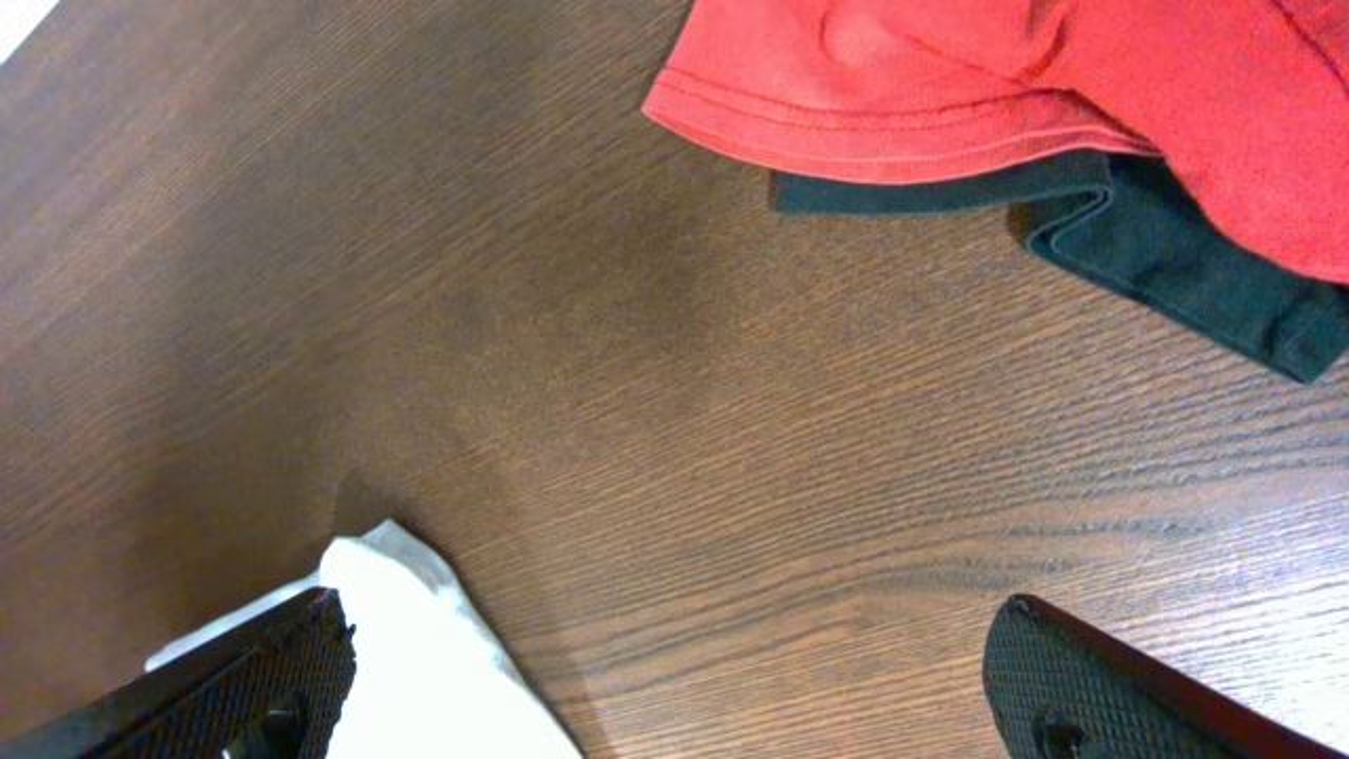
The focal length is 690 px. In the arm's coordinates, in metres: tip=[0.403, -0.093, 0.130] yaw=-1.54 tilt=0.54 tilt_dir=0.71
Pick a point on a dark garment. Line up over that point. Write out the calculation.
Dark garment: at (1122, 228)
Spot straight below the gripper: (819, 479)
Gap right in the picture ≈ 0.082 m
Gap up in the picture ≈ 0.075 m
Picture right, in the arm's axes = (cos(yaw), sin(yaw)) = (cos(-1.54), sin(-1.54)) = (0.031, -1.000)
Picture up, in the arm's axes = (-sin(yaw), cos(yaw)) = (1.000, 0.031)
Move = gap right × picture right + gap up × picture up = 0.082 × (0.031, -1.000) + 0.075 × (1.000, 0.031) = (0.078, -0.080) m
Goal = tip + move = (0.403, -0.093) + (0.078, -0.080) = (0.481, -0.173) m
Distance to move = √(0.078² + (-0.080)²) = 0.112 m
Lined up to begin with (within 0.02 m)? 0.112 ≥ 0.02, so no
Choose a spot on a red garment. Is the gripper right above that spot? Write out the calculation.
Red garment: at (865, 91)
Spot straight below the gripper: (819, 479)
Gap right in the picture ≈ 0.015 m
Gap up in the picture ≈ 0.121 m
Picture right, in the arm's axes = (cos(yaw), sin(yaw)) = (cos(-1.54), sin(-1.54)) = (0.031, -1.000)
Picture up, in the arm's axes = (-sin(yaw), cos(yaw)) = (1.000, 0.031)
Move = gap right × picture right + gap up × picture up = 0.015 × (0.031, -1.000) + 0.121 × (1.000, 0.031) = (0.121, -0.011) m
Goal = tip + move = (0.403, -0.093) + (0.121, -0.011) = (0.524, -0.104) m
Distance to move = √(0.121² + (-0.011)²) = 0.121 m
Lined up (within 0.02 m)? 0.121 ≥ 0.02, so no
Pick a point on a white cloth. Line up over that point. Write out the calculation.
White cloth: at (443, 703)
Spot straight below the gripper: (819, 479)
Gap right in the picture ≈ -0.154 m
Gap up in the picture ≈ -0.104 m
Picture right, in the arm's axes = (cos(yaw), sin(yaw)) = (cos(-1.54), sin(-1.54)) = (0.031, -1.000)
Picture up, in the arm's axes = (-sin(yaw), cos(yaw)) = (1.000, 0.031)
Move = gap right × picture right + gap up × picture up = -0.154 × (0.031, -1.000) + (-0.104) × (1.000, 0.031) = (-0.109, 0.151) m
Goal = tip + move = (0.403, -0.093) + (-0.109, 0.151) = (0.294, 0.058) m
Distance to move = √((-0.109)² + 0.151²) = 0.186 m
Lined up to begin with (within 0.02 m)? 0.186 ≥ 0.02, so no
